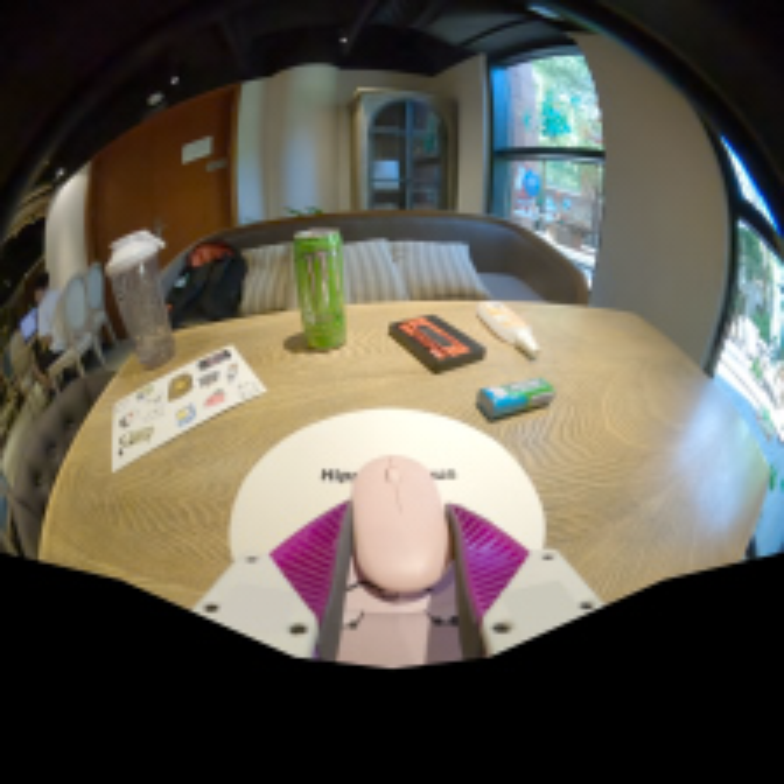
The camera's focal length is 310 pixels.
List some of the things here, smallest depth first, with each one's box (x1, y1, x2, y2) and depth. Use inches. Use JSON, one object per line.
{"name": "white round placemat", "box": [231, 410, 546, 560], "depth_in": 8.9}
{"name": "blue green gum pack", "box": [476, 378, 553, 420], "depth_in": 11.1}
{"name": "sticker sheet", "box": [112, 346, 266, 472], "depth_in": 11.3}
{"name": "green drink can", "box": [294, 228, 346, 350], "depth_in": 12.3}
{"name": "black red cassette box", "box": [388, 315, 486, 374], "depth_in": 15.1}
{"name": "white glue bottle", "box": [476, 301, 539, 357], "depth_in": 17.6}
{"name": "black backpack", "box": [168, 242, 245, 326], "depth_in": 38.8}
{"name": "striped pillow", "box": [343, 238, 410, 304], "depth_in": 42.3}
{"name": "striped pillow", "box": [238, 242, 298, 315], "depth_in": 43.6}
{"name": "striped pillow", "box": [388, 242, 490, 301], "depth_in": 44.3}
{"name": "gray sofa", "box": [161, 210, 588, 304], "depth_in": 53.6}
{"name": "glass door cabinet", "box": [354, 91, 455, 210], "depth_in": 79.1}

